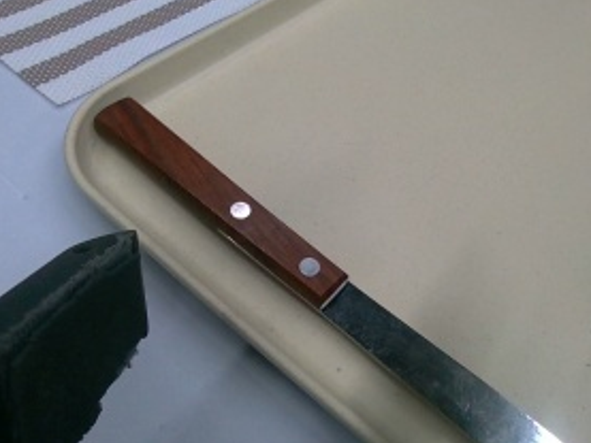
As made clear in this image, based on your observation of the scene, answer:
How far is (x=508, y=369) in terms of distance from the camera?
0.427ft

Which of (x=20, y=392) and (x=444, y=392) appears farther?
(x=444, y=392)

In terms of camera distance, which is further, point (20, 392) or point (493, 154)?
point (493, 154)

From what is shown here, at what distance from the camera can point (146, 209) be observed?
15.0 cm

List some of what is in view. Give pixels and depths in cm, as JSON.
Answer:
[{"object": "striped placemat", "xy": [90, 15], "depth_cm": 20.6}, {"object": "wooden handle", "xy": [225, 209], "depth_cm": 14.0}, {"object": "beige tray", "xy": [536, 90], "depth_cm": 20.3}]

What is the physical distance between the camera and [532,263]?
15.1 cm

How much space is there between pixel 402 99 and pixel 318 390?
0.127 m

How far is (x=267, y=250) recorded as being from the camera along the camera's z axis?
0.134 m

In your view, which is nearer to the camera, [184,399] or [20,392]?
[20,392]

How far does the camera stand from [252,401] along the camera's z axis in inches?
4.90

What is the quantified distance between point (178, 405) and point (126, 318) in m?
0.053

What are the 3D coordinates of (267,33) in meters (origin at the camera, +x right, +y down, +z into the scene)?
(-0.012, -0.083, 0.204)

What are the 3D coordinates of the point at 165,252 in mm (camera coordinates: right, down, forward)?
(-35, 8, 130)

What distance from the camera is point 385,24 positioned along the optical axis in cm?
21.9

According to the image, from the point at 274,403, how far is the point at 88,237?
0.076 metres

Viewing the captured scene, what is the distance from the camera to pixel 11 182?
15.6 centimetres

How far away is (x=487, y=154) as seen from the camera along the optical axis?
0.583ft
